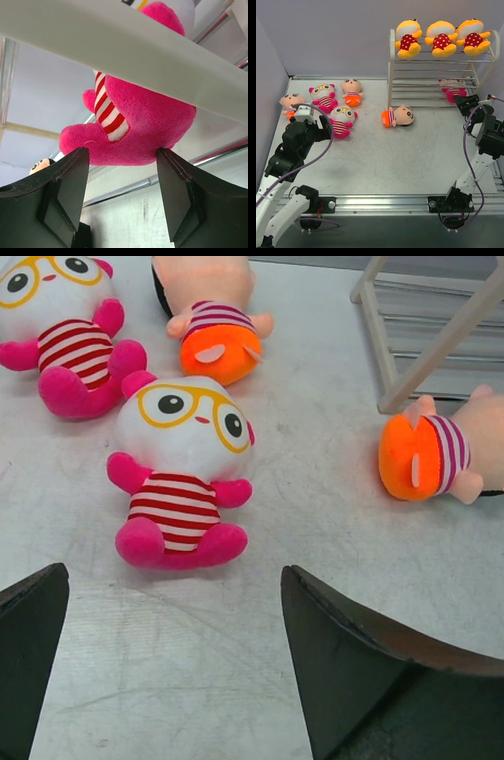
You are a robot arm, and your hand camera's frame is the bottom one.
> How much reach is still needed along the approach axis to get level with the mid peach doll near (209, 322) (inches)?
13.5 inches.
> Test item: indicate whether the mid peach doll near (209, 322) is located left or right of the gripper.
Right.
